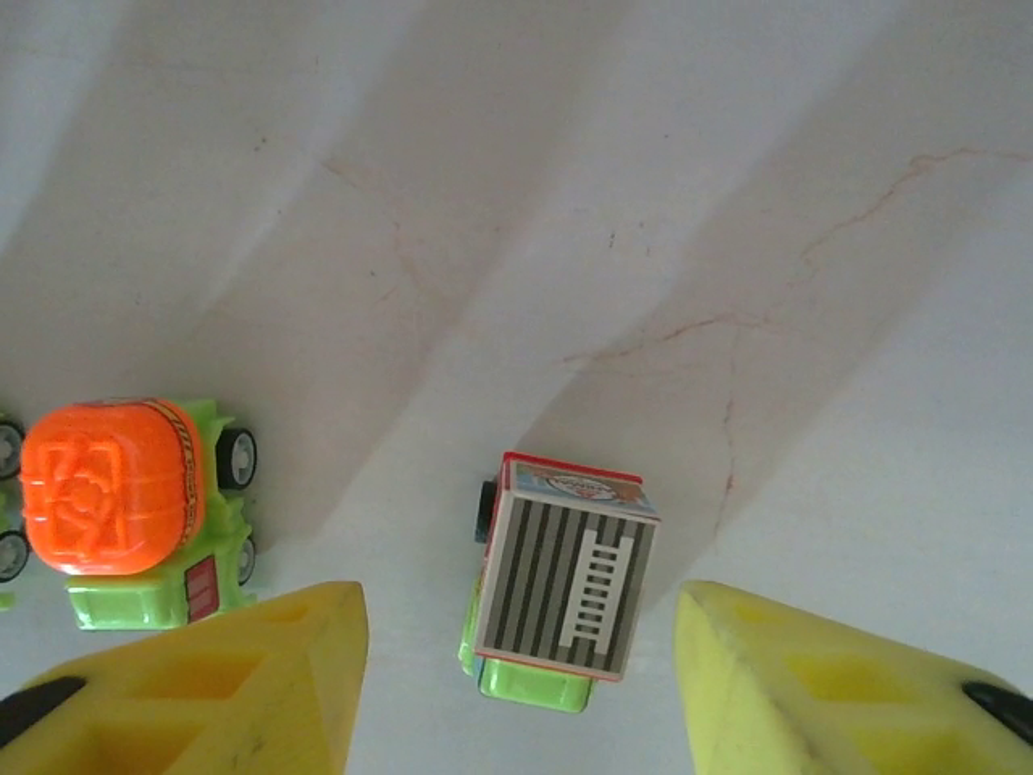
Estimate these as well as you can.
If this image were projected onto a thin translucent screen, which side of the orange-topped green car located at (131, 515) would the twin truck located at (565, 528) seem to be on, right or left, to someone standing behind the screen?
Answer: Left.
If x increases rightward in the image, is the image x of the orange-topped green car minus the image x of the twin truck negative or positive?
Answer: Negative.
